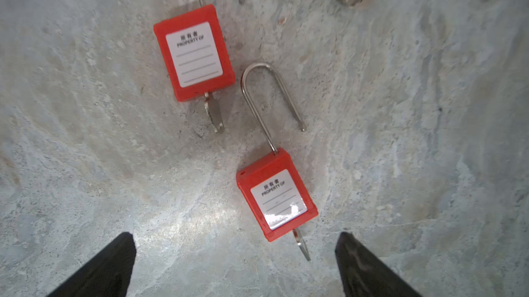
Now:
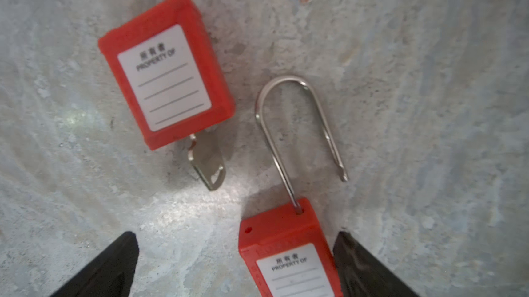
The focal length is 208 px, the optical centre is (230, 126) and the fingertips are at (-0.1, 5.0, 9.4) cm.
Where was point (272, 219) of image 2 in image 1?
[258, 163]
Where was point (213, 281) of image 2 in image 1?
[204, 227]
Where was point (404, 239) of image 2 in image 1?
[343, 188]
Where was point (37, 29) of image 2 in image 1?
[98, 17]
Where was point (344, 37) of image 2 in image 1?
[303, 46]
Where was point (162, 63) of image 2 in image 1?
[194, 43]
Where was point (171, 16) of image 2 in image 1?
[204, 16]
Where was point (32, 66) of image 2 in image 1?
[87, 42]
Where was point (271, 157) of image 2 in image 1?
[255, 120]
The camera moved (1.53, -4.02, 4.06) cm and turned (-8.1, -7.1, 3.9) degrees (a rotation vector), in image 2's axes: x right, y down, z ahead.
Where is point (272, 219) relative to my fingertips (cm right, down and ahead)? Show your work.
In image 1: (258, 163)
Lens distortion: small
With the camera's turn undone = (258, 163) rotated by (8.1, 7.1, -3.9) degrees = (286, 131)
Disparity in y = 131 − 219 = -88 px
Pixels from centre = 131 − 126 = 5 px
Depth = (focal length × move down − pixels from centre × move ahead) ÷ disparity = (208 × (-4.02) − 5 × 4.06) ÷ (-88) = (-836.16 − 20.3) ÷ (-88) = -856.46 ÷ (-88) = 9.7 cm
Right of the camera ≈ 2.0 cm
Down from the camera ≈ 4.1 cm
From the fingertips = (right, down, depth) − fingertips = (2.0, 4.1, 9.7) − (-0.1, 5.0, 9.4) = (2.1, -0.9, 0.3) cm
Is that point where the fingertips would close? maybe
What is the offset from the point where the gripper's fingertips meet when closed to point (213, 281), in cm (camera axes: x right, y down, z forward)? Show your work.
In image 1: (204, 227)
Lens distortion: small
With the camera's turn undone = (204, 227) rotated by (8.1, 7.1, -3.9) degrees = (236, 193)
Disparity in y = 193 − 281 = -88 px
Pixels from centre = 193 − 126 = 67 px
Depth = (focal length × move down − pixels from centre × move ahead) ÷ disparity = (208 × (-4.02) − 67 × 4.06) ÷ (-88) = (-836.16 − 272.02) ÷ (-88) = -1108.18 ÷ (-88) = 12.6 cm
Right of the camera ≈ -1.0 cm
Down from the camera ≈ 8.8 cm
From the fingertips = (right, down, depth) − fingertips = (-1.0, 8.8, 12.6) − (-0.1, 5.0, 9.4) = (-0.9, 3.8, 3.2) cm
Is that point where the fingertips would close? no
